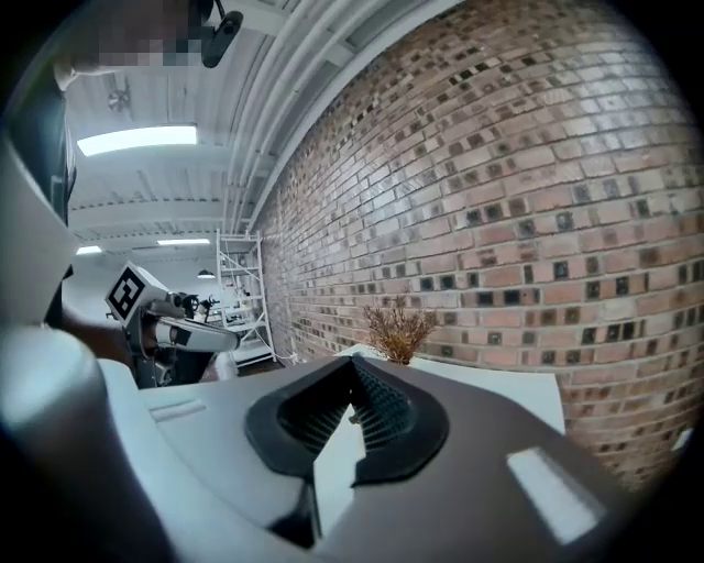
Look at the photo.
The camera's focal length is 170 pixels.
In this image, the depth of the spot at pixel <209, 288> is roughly 163.6 in.
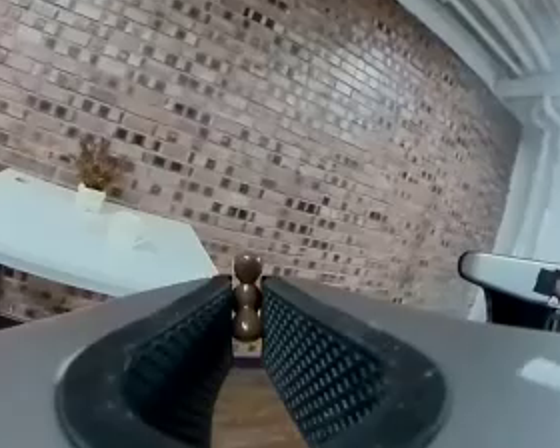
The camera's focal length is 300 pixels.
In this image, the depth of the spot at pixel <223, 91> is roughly 47.1 in.
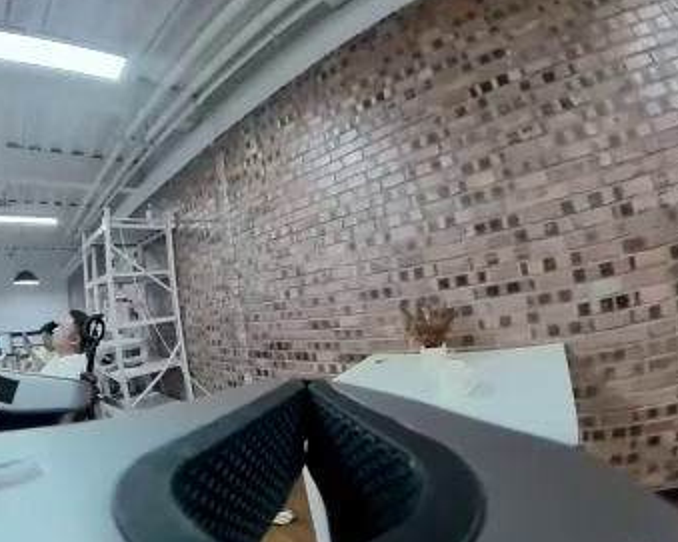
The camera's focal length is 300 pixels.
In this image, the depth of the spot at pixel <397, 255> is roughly 52.1 in.
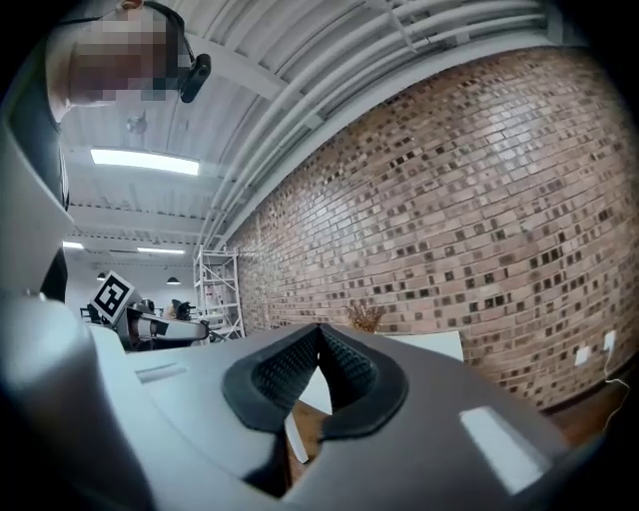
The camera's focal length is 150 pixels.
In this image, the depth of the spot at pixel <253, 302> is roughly 76.1 in.
